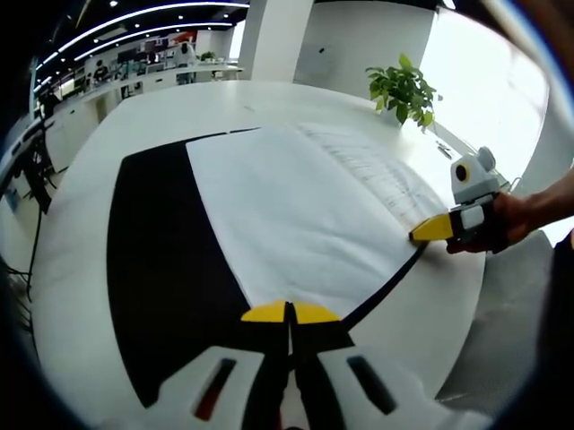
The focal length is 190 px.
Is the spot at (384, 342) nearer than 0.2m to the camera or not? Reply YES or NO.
YES
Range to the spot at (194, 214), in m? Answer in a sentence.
The camera sees the spot at (194, 214) at a depth of 0.160m.
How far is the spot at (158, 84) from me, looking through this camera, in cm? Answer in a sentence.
The spot at (158, 84) appears at a camera distance of 127.5cm.
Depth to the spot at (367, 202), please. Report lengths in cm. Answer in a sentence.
Looking through the camera, the spot at (367, 202) is about 21.2cm away.
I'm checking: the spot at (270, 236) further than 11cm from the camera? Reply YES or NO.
YES
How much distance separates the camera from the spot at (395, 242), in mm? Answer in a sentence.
The estimated depth of the spot at (395, 242) from the camera is 176mm.
